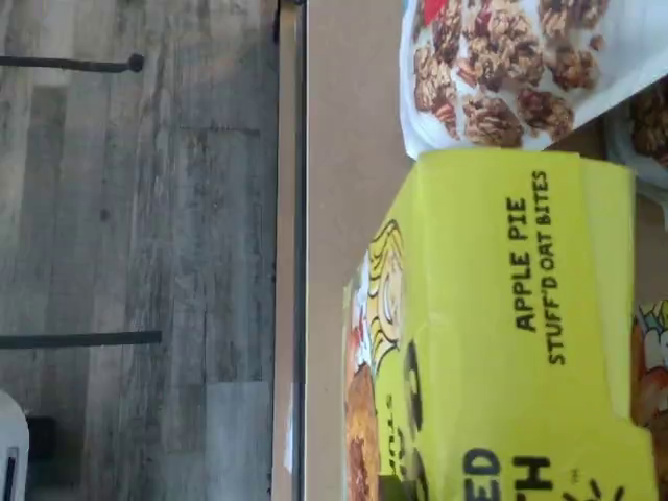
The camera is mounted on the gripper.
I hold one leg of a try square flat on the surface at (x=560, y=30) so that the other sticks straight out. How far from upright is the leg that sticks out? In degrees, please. About 78 deg.
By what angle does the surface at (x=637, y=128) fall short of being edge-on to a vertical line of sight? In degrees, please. About 13 deg.
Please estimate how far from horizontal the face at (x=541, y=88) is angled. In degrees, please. About 88 deg.
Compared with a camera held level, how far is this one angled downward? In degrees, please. About 73 deg.
